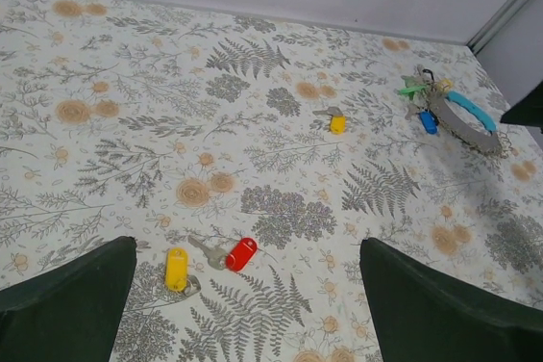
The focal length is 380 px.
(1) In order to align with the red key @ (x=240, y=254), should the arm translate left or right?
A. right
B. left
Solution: B
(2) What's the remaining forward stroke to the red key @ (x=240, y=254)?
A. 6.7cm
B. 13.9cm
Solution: B
